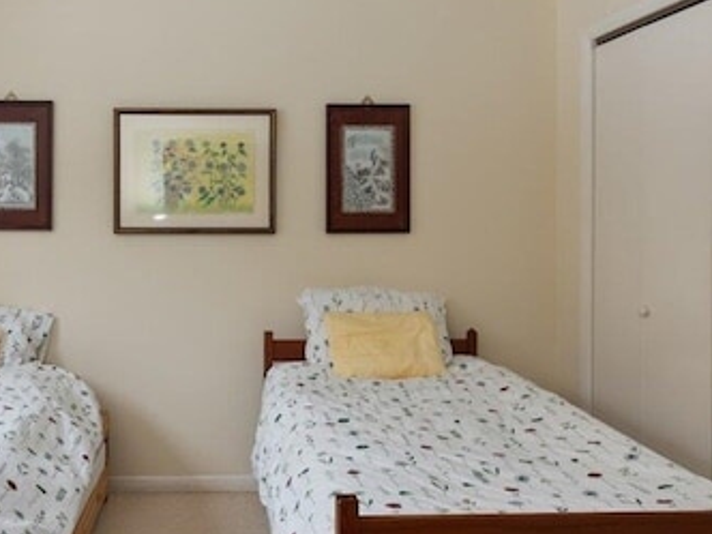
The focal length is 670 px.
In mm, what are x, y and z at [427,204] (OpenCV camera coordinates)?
(326, -309, 3342)

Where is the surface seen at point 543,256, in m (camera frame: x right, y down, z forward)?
(0.88, -0.07, 3.50)

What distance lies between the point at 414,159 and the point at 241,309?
1113mm

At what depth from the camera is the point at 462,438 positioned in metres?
2.26

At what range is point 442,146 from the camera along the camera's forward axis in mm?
3341

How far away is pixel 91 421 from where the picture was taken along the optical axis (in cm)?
268

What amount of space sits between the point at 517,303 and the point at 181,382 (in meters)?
1.68

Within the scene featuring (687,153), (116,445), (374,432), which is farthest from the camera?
(116,445)

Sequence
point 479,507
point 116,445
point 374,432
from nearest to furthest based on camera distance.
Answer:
point 479,507
point 374,432
point 116,445

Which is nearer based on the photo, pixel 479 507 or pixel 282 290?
pixel 479 507

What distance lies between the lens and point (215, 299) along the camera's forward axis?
316cm

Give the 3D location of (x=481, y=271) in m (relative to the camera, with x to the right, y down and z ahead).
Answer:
(0.58, 0.01, 3.43)

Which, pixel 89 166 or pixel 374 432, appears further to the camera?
pixel 89 166

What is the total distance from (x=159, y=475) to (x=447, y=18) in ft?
8.57

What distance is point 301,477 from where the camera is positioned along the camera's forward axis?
1.94 metres

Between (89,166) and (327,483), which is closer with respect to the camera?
(327,483)

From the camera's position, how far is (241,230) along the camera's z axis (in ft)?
10.3

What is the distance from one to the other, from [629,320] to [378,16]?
1743mm

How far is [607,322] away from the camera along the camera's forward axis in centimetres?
318

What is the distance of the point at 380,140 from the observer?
3244mm

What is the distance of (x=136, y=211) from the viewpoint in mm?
3023

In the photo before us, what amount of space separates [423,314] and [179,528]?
1412 mm

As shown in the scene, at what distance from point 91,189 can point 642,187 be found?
237cm
